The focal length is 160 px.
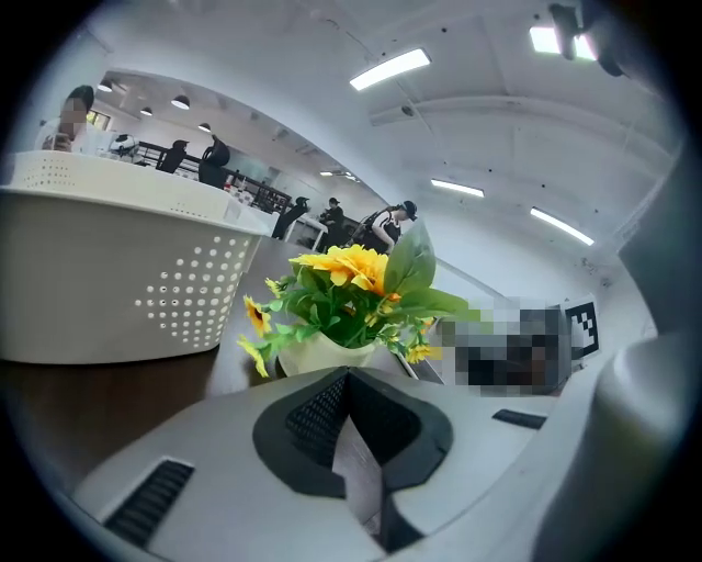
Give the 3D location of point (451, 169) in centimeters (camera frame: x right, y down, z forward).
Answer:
(229.3, -255.8, 303.0)

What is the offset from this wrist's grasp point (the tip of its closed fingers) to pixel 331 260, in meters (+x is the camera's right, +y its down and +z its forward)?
(-0.027, -0.072, 0.042)

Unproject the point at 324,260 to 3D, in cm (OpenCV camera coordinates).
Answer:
(-2.6, -1.9, 15.4)

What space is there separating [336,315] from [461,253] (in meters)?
4.80

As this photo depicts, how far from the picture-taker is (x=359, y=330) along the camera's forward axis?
155 mm

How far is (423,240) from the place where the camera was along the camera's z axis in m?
0.13

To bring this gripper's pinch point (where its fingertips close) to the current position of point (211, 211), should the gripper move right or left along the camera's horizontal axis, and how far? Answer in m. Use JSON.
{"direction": "left", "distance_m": 0.256}

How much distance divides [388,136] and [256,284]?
4.48m

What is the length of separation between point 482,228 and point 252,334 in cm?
507.5

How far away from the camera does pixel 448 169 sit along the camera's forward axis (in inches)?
122.10

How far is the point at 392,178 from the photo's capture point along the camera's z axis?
13.154ft

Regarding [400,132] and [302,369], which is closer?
[302,369]

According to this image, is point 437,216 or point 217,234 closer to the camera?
point 217,234

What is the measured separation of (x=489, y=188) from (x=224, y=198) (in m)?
4.54

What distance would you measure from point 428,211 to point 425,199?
1.444ft

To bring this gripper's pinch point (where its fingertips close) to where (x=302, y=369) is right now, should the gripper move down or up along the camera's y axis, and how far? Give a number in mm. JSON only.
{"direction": "down", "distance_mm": 40}

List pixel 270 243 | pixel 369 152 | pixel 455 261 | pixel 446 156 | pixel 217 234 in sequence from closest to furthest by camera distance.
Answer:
1. pixel 217 234
2. pixel 270 243
3. pixel 446 156
4. pixel 369 152
5. pixel 455 261

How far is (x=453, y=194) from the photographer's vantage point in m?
3.80

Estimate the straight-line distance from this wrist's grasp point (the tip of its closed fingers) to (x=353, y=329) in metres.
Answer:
0.05

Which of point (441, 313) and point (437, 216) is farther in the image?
point (437, 216)

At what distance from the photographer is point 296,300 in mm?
149

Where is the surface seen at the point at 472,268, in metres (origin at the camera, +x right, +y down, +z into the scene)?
(3.094, -0.314, 3.682)

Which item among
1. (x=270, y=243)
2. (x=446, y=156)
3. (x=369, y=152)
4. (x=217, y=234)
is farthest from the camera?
(x=369, y=152)

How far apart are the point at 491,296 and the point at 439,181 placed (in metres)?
2.98

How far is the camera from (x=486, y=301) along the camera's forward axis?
338.4cm

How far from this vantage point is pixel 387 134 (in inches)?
118.58

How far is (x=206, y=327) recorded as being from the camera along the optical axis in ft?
0.39
